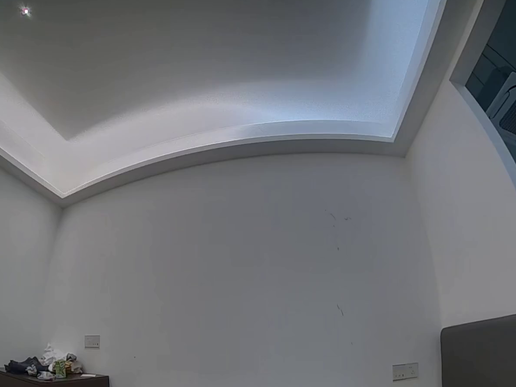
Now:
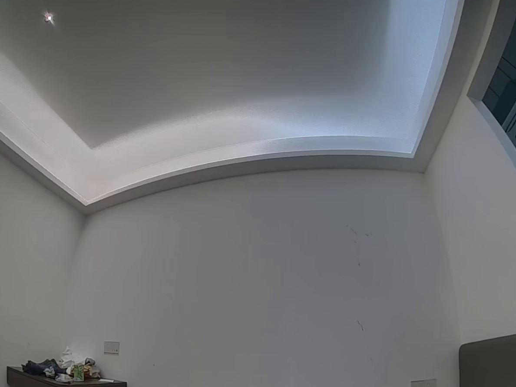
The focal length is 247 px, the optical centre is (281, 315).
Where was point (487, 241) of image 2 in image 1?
[468, 225]
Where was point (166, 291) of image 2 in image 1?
[144, 281]
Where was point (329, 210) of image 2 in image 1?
[307, 194]
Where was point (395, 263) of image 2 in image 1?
[375, 248]
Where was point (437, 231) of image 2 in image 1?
[418, 216]
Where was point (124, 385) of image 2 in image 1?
[106, 378]
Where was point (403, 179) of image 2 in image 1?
[383, 163]
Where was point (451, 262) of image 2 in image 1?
[431, 246]
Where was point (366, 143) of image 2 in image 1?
[346, 128]
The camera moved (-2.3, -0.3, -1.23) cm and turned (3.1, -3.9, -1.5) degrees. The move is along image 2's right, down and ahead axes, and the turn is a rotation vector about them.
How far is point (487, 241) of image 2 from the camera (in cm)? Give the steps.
Match in image 1: (468, 225)
Lens distortion: too large to triangulate
Depth ≈ 98.8 cm
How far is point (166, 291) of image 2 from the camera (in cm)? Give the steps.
Match in image 1: (144, 281)
Lens distortion: too large to triangulate
Depth ≈ 164.0 cm
